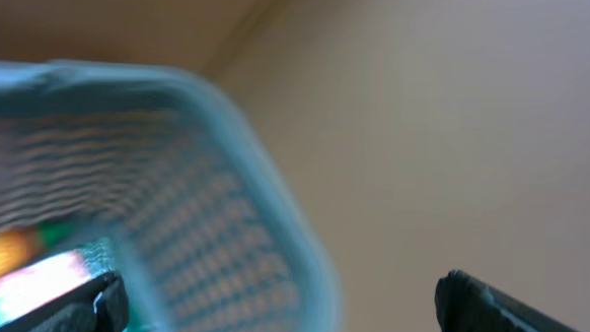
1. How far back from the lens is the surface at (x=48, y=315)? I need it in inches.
Roughly 2.6 inches from the viewpoint.
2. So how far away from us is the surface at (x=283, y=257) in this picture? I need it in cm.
Looks like 34.4 centimetres.
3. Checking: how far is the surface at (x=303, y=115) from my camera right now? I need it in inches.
21.4 inches from the camera.
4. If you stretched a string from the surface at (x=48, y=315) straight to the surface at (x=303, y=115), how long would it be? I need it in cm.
Roughly 49.7 centimetres.
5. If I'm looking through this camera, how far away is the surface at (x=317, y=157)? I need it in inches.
Roughly 21.5 inches.
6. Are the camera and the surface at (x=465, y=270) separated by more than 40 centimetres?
Yes
